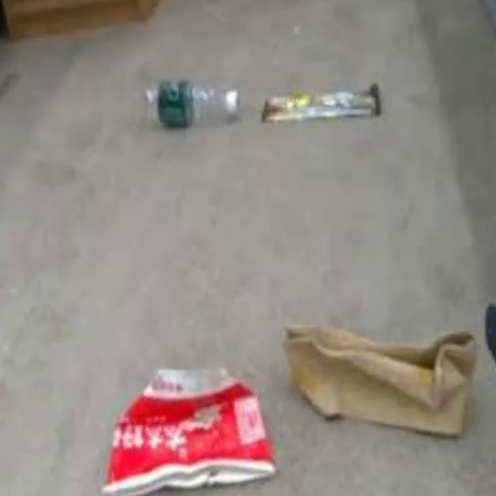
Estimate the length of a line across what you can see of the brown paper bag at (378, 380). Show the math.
Real size ≈ 17.1 cm
Opposite edges: (290, 377), (469, 384)
Size in pixels = √((469 - 290)² + (384 - 377)²) = 179 px
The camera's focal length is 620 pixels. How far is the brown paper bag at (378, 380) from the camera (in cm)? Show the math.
Distance = focal length · real size / size in pixels = 620 · 17.1 / 179 = 59.2 cm
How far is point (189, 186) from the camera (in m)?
1.004
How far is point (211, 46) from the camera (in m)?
1.420
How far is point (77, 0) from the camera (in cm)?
164.2
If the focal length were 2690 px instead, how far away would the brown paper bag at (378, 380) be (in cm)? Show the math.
Distance = focal length · real size / size in pixels = 2690 · 17.1 / 179 = 257.0 cm
